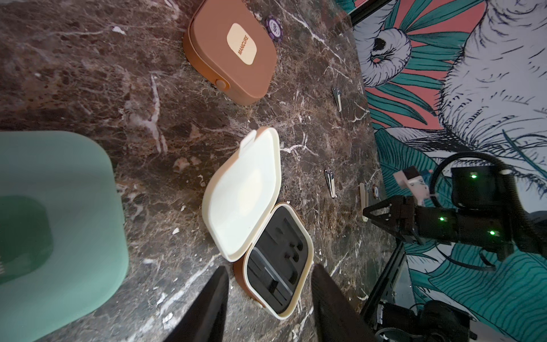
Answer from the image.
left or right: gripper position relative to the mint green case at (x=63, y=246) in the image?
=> right
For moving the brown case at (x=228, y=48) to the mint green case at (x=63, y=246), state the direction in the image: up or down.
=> down
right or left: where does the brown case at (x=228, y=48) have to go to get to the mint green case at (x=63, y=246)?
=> left
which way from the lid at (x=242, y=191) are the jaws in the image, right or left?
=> right
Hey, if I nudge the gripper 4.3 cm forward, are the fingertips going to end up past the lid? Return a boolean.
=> false
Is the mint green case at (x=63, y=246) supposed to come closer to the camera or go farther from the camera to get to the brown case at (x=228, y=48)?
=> farther
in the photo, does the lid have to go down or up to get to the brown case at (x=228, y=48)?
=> up
